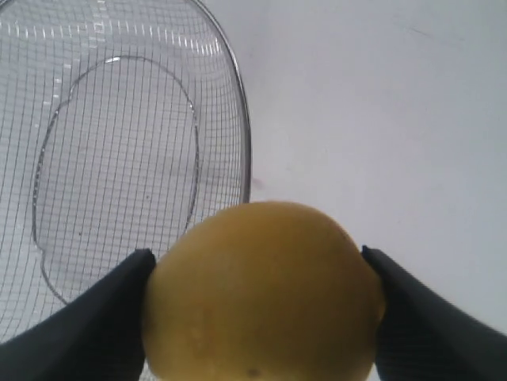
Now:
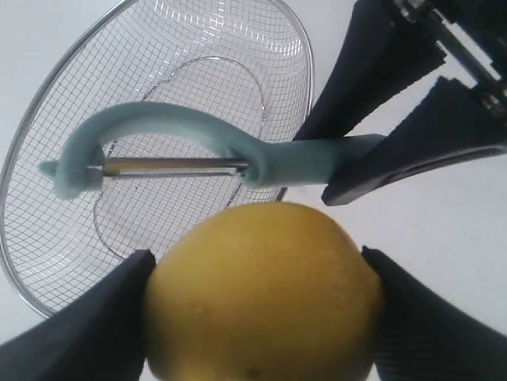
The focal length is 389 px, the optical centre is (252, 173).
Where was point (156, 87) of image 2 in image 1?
[57, 115]
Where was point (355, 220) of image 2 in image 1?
[318, 205]
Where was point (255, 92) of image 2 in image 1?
[177, 91]
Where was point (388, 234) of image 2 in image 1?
[352, 211]
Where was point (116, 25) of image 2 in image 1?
out of view
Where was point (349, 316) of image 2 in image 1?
moved
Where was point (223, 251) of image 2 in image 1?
moved
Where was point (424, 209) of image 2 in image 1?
[381, 176]
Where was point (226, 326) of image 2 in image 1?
on the gripper
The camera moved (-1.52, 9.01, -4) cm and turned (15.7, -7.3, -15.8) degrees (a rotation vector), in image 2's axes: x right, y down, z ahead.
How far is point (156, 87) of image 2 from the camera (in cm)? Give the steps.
Match in image 1: (57, 115)
Lens distortion: small
Corrected for the turn = (57, 115) rotated by (-15.7, 7.3, 15.8) degrees = (125, 180)
Parallax in y = 180 - 87 = 93 px
Pixels from centre = 180 - 173 = 7 px
Depth = (focal length · move down - pixels from centre · move ahead) / parallax = (389 · 9.01 - 7 · (-4)) / 93 = (3504.89 - (-28)) / 93 = 3532.89 / 93 = 38.0 cm
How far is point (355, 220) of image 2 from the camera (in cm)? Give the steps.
Match in image 1: (318, 205)
Lens distortion: small
Corrected for the turn = (318, 205) rotated by (-15.7, 7.3, 15.8) degrees = (349, 346)
Parallax in y = 346 - 220 = 126 px
Pixels from centre = 346 - 173 = 173 px
Depth = (focal length · move down - pixels from centre · move ahead) / parallax = (389 · 9.01 - 173 · (-4)) / 126 = (3504.89 - (-692)) / 126 = 4196.89 / 126 = 33.3 cm
